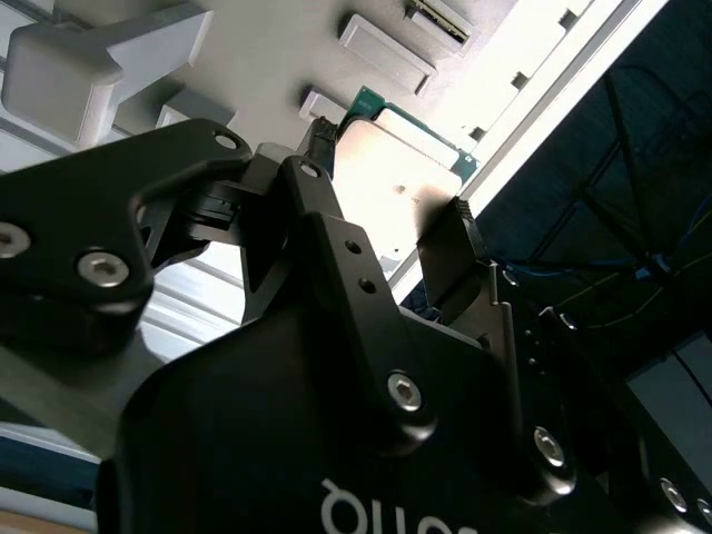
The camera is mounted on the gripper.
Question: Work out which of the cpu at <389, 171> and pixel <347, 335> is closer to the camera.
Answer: pixel <347, 335>

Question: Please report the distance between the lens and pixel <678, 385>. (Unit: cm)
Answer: 107.4 centimeters

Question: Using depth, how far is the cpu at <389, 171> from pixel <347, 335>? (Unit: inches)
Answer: 3.4 inches

